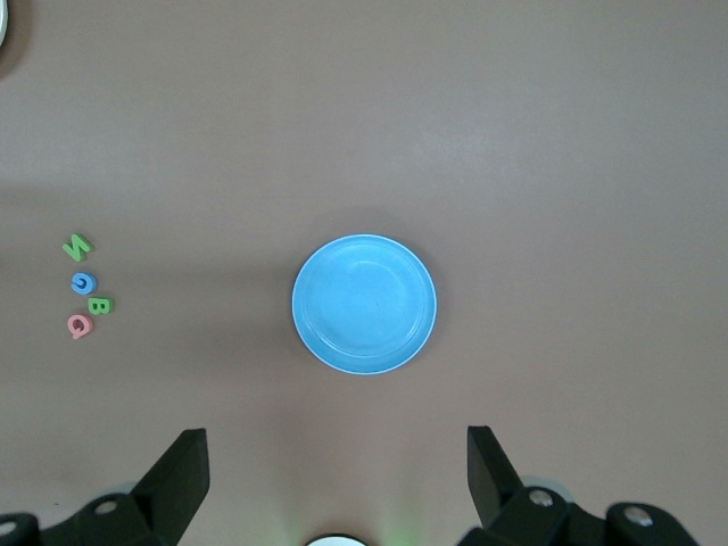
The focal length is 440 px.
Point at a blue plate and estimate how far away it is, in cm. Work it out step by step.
Position in the image: (365, 300)
Endpoints: (292, 304), (436, 304)
Apparent span = 436 − 292 = 144 px
Physical span ≈ 19.7 cm
Depth = focal length × physical span ÷ apparent span = 440 × 19.7 ÷ 144 = 60.2 cm
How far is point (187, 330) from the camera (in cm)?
64.5
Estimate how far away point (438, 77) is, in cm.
56.9
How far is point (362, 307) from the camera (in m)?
0.624
